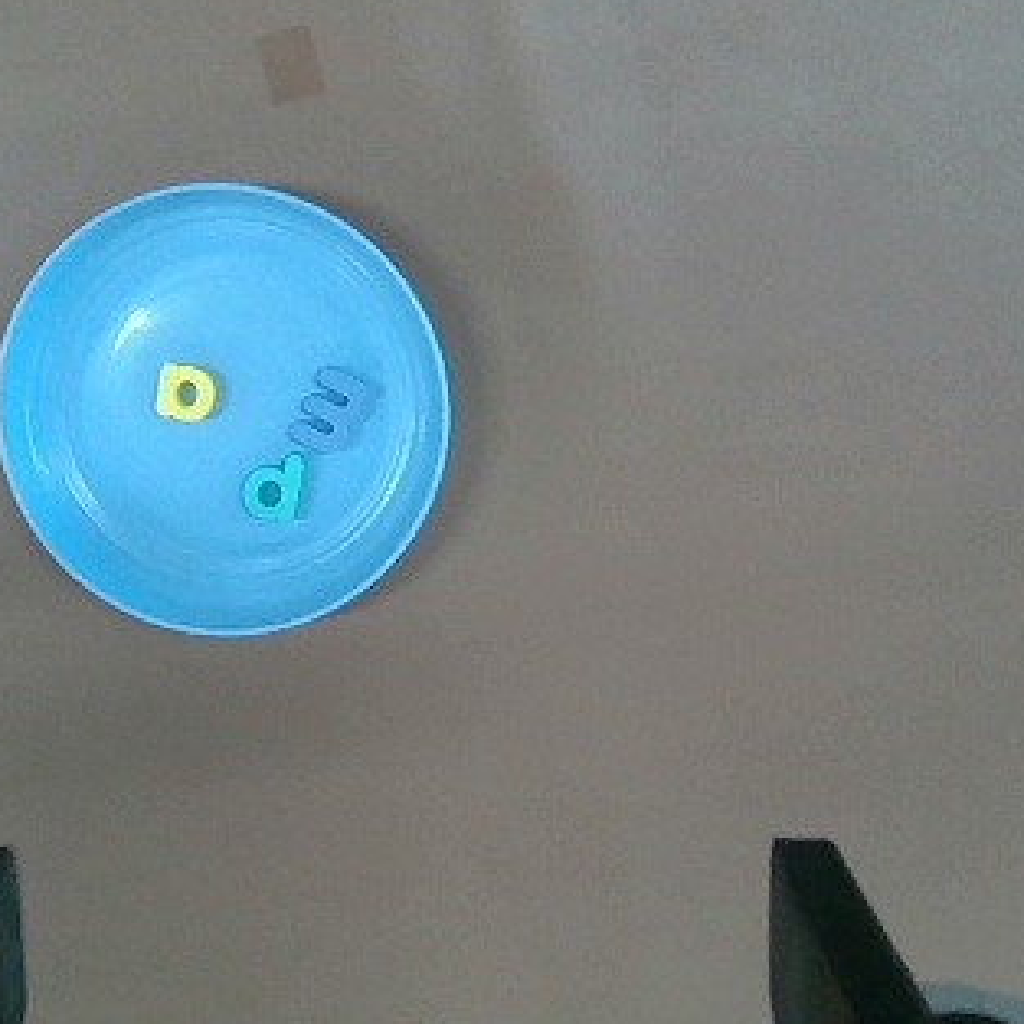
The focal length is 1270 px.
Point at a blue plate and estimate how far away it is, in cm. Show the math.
Position in the image: (220, 407)
Edges: (60, 247), (384, 570)
Span in the image = sqrt((384 - 60)**2 + (570 - 247)**2) = 457 px
Physical span ~ 19.8 cm
Depth = focal length * physical span / span in the image = 1270 * 19.8 / 457 = 55.0 cm
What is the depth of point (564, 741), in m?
0.590
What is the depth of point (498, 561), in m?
0.580
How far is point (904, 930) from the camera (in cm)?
59.9
